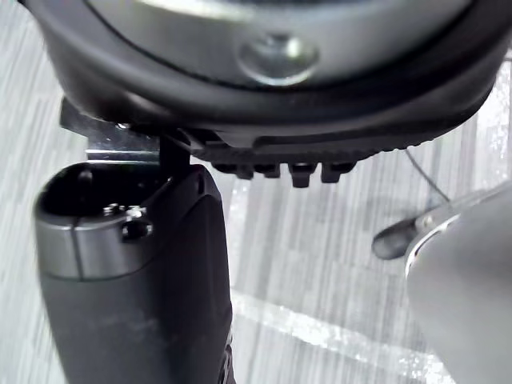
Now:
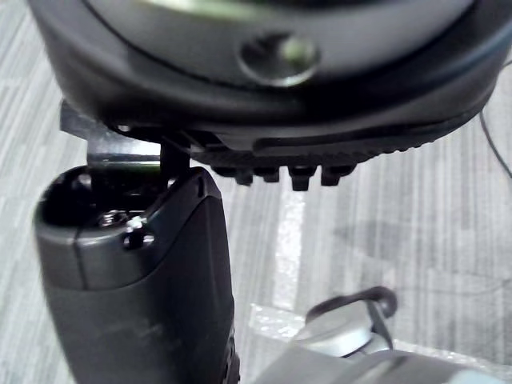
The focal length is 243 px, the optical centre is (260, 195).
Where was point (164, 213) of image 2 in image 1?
on the gripper
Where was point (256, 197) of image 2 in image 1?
hidden
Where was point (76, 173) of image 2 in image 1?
on the gripper
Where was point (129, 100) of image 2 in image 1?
on the gripper
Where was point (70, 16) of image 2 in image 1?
on the gripper
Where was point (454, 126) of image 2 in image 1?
on the gripper
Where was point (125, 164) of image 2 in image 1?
moved
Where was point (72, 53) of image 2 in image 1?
on the gripper
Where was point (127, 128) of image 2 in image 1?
on the gripper
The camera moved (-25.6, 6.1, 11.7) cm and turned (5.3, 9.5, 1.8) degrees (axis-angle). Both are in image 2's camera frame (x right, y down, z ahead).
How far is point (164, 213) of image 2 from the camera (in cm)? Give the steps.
In image 1: it moves with the camera, so can't triangulate
Depth by eye ≈ 5.5 cm
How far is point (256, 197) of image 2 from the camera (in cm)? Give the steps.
In image 1: hidden, so can't triangulate
Depth by eye ≈ 60.4 cm
